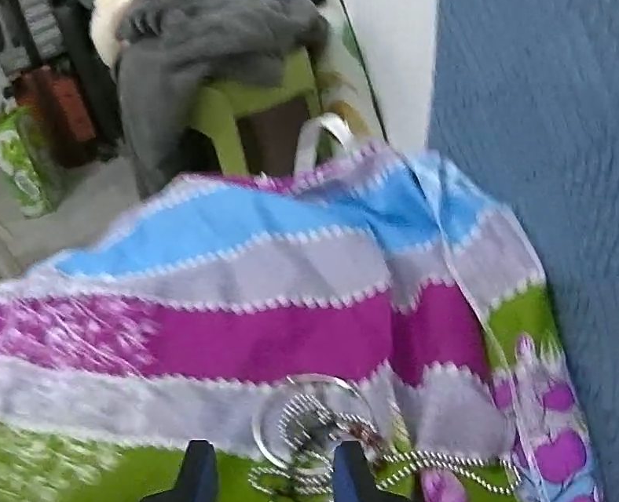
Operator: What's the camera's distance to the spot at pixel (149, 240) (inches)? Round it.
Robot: The spot at pixel (149, 240) is at a depth of 16in.
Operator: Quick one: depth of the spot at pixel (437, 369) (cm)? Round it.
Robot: The camera is separated from the spot at pixel (437, 369) by 25cm.
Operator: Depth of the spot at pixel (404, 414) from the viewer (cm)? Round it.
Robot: Along the camera's viewing axis, the spot at pixel (404, 414) is 25cm out.
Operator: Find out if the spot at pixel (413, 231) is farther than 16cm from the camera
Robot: Yes
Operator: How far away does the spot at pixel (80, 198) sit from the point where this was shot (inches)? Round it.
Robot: The camera is separated from the spot at pixel (80, 198) by 58in.
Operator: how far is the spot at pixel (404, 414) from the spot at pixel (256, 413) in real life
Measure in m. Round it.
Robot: Going straight from the spot at pixel (256, 413) to the spot at pixel (404, 414) covers 0.08m.
